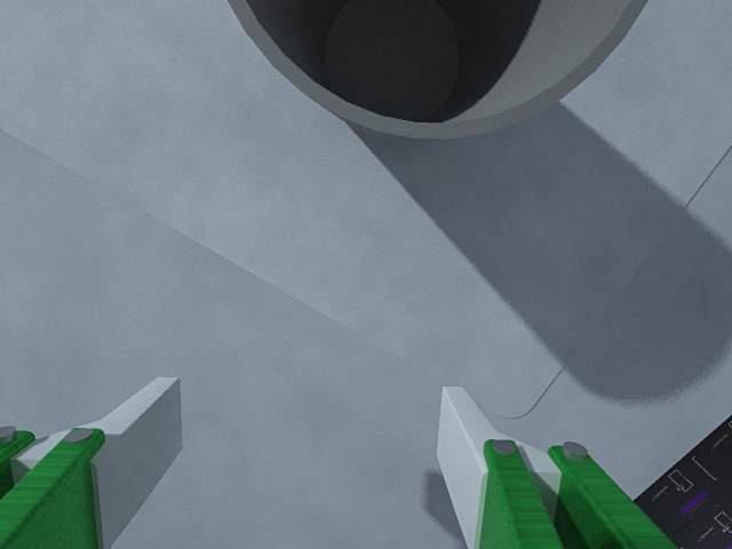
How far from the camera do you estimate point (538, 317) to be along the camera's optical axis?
188 mm

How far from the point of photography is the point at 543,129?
6.70 inches

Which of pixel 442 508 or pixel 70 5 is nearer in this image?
pixel 70 5

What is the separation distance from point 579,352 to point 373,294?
108mm

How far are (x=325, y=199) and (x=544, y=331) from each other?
124 millimetres

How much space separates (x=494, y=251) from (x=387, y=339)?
0.07m

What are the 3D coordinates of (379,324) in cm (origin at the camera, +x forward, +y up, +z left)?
(18.6, -2.4, -0.6)

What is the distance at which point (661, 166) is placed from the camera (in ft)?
0.57

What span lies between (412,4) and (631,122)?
10.9 cm

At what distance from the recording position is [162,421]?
0.328 feet

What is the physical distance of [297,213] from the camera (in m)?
0.17

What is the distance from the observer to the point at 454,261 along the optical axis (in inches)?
7.13

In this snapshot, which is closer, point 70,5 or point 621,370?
point 70,5

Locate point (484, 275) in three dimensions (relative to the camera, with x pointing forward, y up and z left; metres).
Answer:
(0.183, 0.000, -0.056)

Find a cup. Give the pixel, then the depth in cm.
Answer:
(436, 57), 15.9 cm

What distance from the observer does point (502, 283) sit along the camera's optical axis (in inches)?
7.24

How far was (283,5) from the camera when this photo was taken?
4.14 inches
